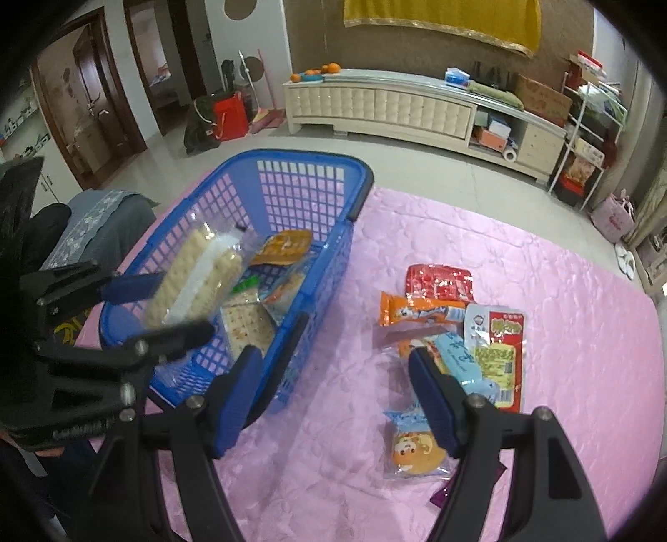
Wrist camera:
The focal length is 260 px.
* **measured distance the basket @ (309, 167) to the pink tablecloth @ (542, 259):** 0.370 m
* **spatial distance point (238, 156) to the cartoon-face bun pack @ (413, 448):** 0.352 m
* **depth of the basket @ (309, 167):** 0.252 m
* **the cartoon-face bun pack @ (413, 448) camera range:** 0.178 m
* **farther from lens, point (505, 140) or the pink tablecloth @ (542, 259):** point (505, 140)
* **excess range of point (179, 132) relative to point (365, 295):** 1.640 m
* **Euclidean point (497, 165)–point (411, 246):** 1.409 m
